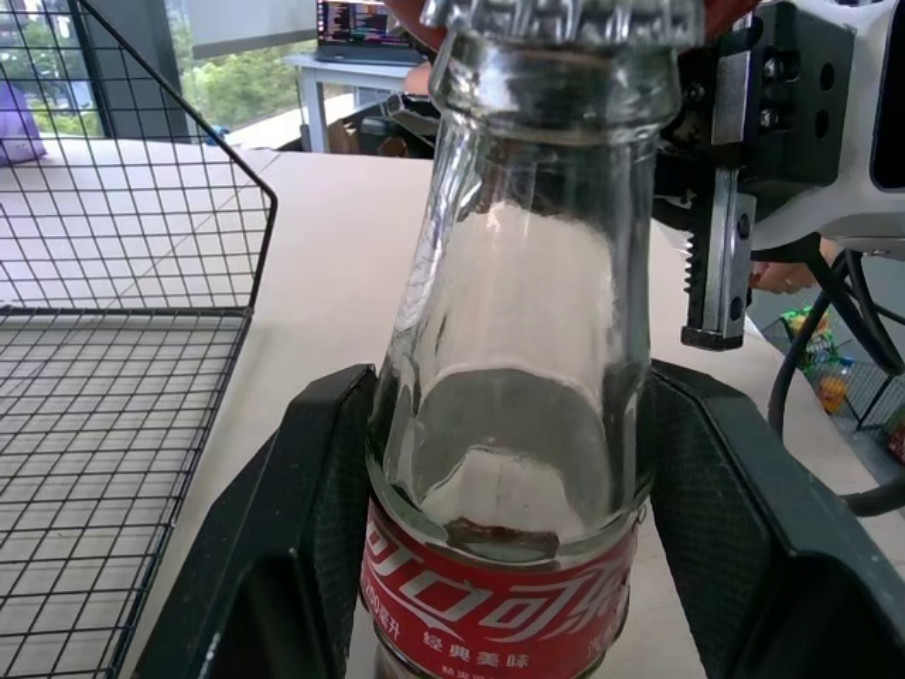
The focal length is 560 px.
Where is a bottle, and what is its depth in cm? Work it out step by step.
Pixel: (457, 534)
Opposite edges: (396, 323), (648, 350)
Span in the image = sqrt((648 - 396)^2 + (350 - 323)^2) = 253 px
Real span: about 3.6 cm
Depth = focal length * real span / span in the image = 560 * 3.6 / 253 = 8.0 cm
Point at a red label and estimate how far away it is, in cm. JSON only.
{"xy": [463, 621], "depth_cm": 8.1}
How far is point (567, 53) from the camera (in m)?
0.06
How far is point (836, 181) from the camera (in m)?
0.12
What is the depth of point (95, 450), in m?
0.22
